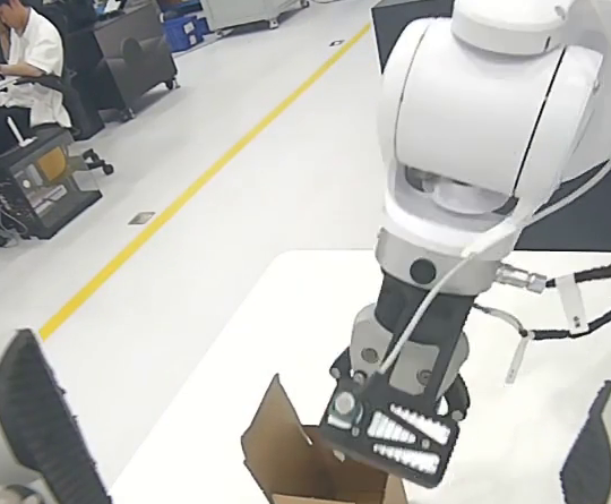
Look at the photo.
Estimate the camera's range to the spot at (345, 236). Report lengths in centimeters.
226.7 cm
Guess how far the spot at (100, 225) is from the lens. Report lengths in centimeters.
299.0 cm
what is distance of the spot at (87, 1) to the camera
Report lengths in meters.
4.483 m
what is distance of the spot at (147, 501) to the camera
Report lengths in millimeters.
561 mm
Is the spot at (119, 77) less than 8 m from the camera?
yes
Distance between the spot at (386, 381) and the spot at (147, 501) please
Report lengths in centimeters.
37.0 cm
